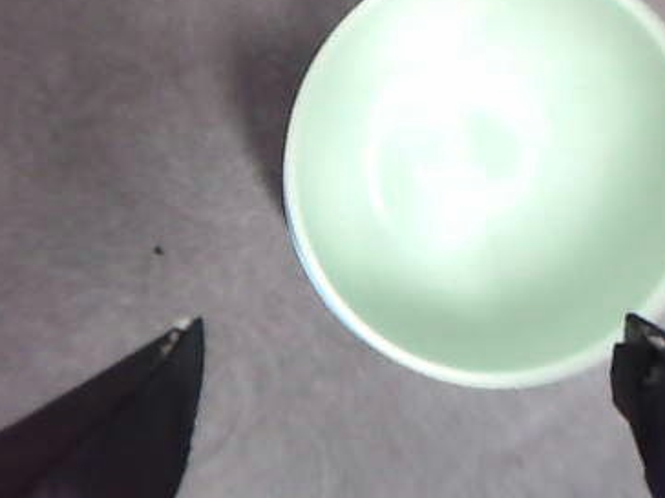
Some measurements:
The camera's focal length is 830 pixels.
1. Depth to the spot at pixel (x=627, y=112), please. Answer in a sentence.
The estimated depth of the spot at pixel (x=627, y=112) from the camera is 30.6 cm.
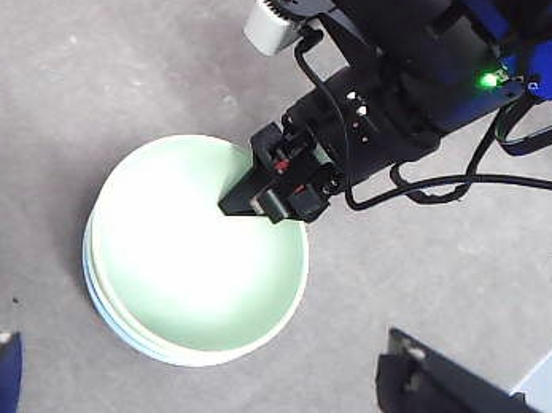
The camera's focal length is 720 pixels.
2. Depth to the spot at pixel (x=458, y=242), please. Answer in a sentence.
The estimated depth of the spot at pixel (x=458, y=242) from the camera is 58.1 cm.
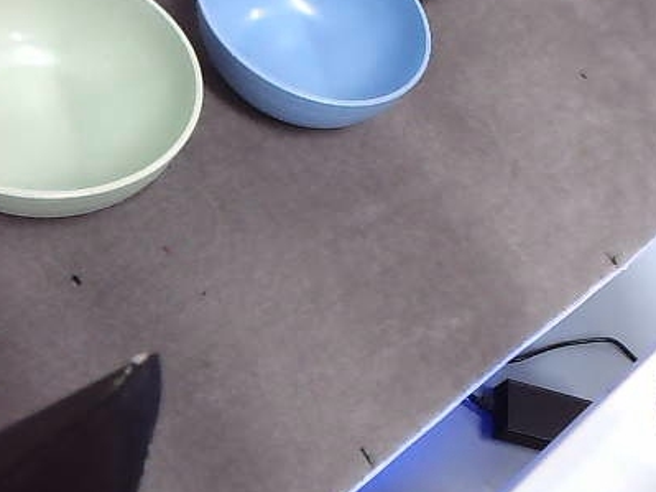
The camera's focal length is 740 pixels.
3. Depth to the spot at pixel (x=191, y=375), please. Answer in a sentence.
The estimated depth of the spot at pixel (x=191, y=375) from the camera is 35.9 cm.
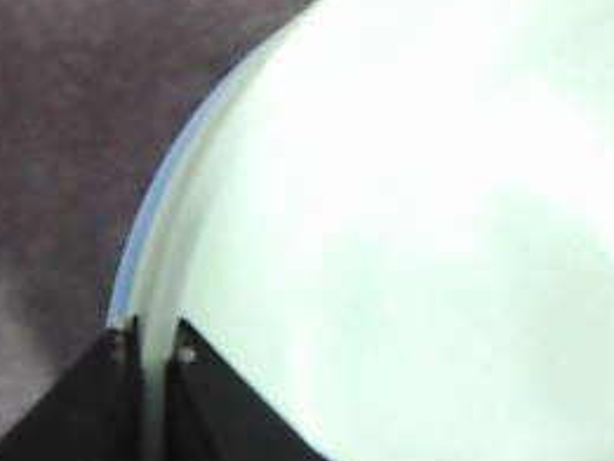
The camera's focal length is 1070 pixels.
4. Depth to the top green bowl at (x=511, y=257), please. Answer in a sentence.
The estimated depth of the top green bowl at (x=511, y=257) from the camera is 17.5 cm.
